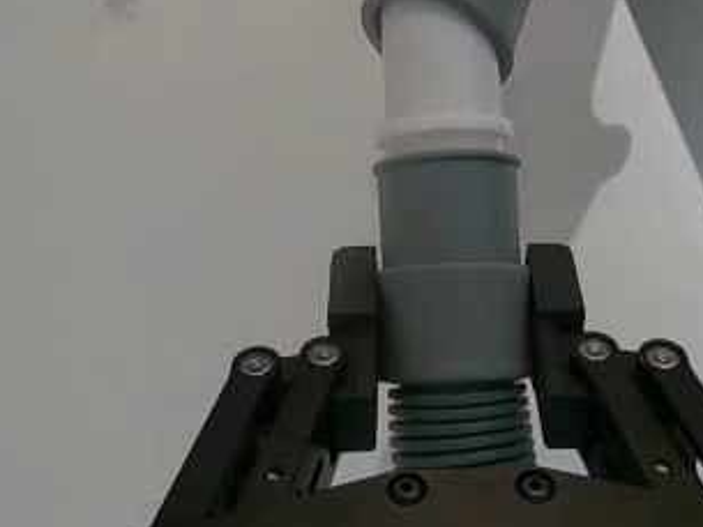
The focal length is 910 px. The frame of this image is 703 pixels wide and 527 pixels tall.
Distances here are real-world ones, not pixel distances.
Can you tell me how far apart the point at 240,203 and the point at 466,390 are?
0.18 meters

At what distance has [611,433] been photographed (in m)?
0.15

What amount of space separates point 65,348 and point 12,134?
9.3cm

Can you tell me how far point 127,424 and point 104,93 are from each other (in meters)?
0.13

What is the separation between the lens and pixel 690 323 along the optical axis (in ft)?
0.93

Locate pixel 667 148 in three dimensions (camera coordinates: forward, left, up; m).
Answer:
(0.303, -0.109, 0.039)

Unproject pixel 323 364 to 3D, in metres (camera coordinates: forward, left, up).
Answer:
(0.163, 0.005, -0.018)

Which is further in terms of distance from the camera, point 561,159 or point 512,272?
point 561,159

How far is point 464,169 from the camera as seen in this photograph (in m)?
0.17

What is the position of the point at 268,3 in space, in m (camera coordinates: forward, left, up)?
(0.354, 0.033, 0.103)

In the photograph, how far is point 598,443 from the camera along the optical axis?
0.16m

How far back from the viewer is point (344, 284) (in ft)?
0.57

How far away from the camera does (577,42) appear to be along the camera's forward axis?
12.66 inches

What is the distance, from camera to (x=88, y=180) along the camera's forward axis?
354mm

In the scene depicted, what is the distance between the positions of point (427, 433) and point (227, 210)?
0.18 m

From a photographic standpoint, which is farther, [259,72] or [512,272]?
[259,72]

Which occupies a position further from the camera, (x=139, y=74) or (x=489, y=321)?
(x=139, y=74)

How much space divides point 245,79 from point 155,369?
0.11 m

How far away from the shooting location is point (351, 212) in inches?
12.70

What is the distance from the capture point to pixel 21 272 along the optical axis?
35.2 cm
